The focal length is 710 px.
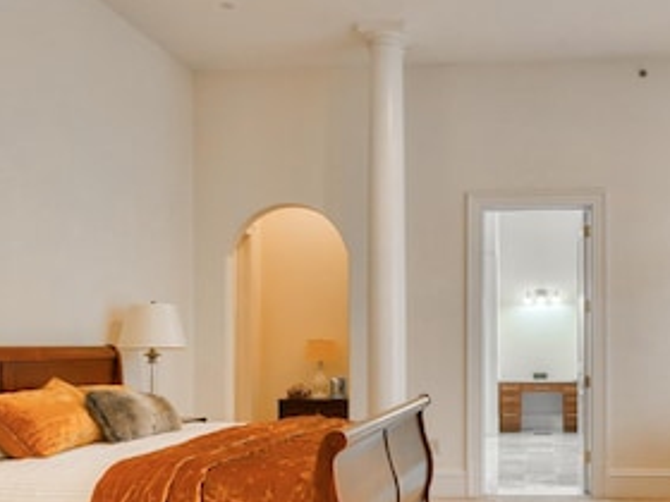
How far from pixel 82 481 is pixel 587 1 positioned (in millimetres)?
3800

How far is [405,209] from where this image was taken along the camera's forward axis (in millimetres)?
5513

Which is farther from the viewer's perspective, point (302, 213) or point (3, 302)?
point (302, 213)

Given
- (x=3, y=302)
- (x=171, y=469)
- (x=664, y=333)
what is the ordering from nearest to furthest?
(x=171, y=469)
(x=3, y=302)
(x=664, y=333)

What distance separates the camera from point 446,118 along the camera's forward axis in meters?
5.56

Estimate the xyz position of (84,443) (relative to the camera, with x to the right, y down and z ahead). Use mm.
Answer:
(-1088, 885, 3481)

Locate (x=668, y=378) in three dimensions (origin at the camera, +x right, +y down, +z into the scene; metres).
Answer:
(2.47, 0.94, 4.87)

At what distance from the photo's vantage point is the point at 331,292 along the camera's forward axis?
24.7 feet

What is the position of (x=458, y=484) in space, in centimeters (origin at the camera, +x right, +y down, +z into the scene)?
(92, 175, 516)

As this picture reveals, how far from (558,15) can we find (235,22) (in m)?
2.12

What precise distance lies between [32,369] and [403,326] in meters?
2.15

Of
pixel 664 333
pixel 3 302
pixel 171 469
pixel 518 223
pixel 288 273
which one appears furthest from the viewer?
pixel 518 223

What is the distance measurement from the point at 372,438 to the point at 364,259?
8.72ft

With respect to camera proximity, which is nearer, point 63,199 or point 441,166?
point 63,199

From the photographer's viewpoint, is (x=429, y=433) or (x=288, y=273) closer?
(x=429, y=433)

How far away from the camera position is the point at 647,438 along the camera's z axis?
15.9 ft

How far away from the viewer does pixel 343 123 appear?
571 cm

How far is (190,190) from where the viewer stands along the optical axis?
595 cm

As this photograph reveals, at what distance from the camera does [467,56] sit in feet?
17.7

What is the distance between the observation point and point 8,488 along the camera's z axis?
109 inches

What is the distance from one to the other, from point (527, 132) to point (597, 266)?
1149mm

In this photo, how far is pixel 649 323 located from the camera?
495 centimetres

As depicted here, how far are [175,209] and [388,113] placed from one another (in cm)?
179
